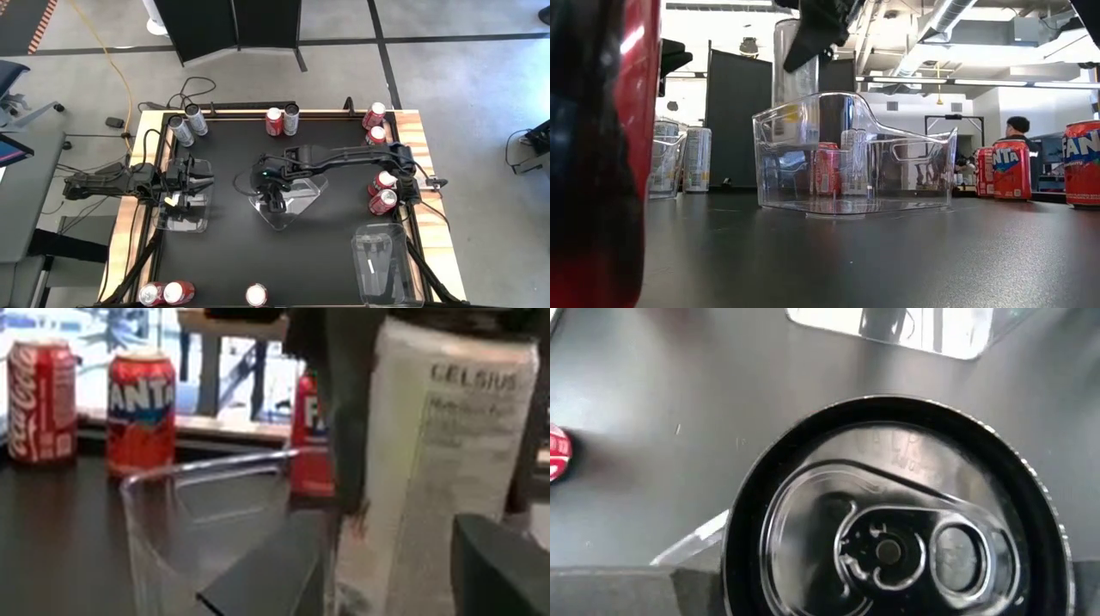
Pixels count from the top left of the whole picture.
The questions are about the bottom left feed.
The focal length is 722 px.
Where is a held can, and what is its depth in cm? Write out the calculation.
Position in the image: (440, 497)
Edge pixels: (365, 469), (505, 493)
Span in pixels = √((505 - 365)² + (493 - 469)²) = 142 px
Real span ≈ 4.9 cm
Distance from the camera = focal length × real span / span in pixels = 722 × 4.9 / 142 = 24.9 cm
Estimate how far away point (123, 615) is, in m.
0.479
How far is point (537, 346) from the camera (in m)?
0.245
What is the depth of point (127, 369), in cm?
67.8
